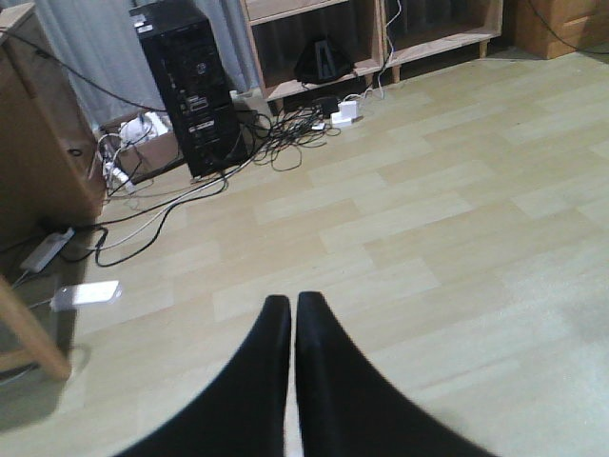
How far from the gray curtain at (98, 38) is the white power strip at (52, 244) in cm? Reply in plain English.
Somewhere around 107.4 cm.

